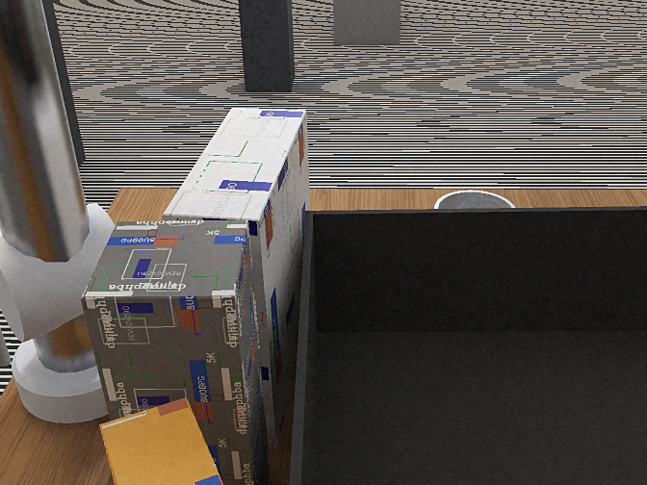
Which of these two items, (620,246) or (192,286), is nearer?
(192,286)

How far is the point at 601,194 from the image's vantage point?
837 mm

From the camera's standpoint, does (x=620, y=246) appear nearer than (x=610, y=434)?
No

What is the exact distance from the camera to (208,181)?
47.4 centimetres

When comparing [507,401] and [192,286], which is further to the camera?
[507,401]

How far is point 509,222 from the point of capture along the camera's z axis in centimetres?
58.1

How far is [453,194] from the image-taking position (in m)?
0.646

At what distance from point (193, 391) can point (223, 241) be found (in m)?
0.080

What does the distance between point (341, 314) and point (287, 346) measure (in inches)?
3.54

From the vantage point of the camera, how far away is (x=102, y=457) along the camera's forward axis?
532mm

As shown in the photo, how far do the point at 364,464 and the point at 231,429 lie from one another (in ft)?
0.496

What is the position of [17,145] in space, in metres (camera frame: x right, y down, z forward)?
(-0.188, -0.060, 0.457)

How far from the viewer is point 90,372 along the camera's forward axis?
0.556 m

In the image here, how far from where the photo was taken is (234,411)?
0.394m

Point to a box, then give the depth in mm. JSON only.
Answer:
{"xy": [183, 333], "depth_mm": 366}

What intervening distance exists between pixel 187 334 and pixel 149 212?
19.02 inches

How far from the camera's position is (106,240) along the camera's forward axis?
0.526 m

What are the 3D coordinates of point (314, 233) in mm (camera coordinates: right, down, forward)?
(-7, -7, 587)
